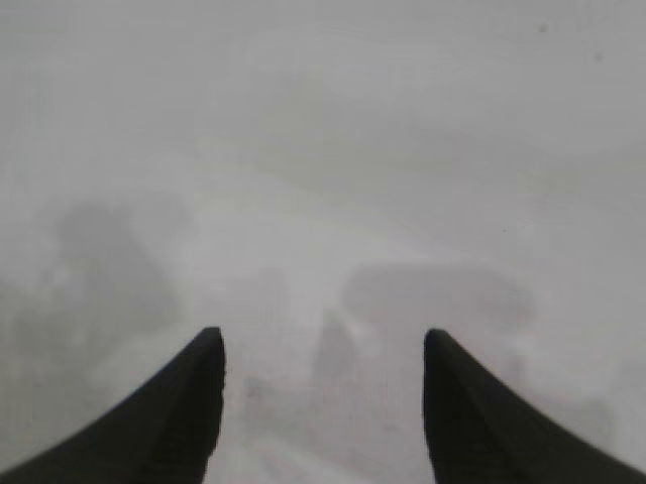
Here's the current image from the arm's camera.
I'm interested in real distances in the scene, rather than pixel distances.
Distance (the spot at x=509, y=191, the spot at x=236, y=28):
19.5cm
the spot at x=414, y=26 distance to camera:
30.5cm
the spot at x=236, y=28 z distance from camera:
32.9cm
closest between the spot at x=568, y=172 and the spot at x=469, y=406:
The spot at x=469, y=406
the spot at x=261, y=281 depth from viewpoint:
26.9cm
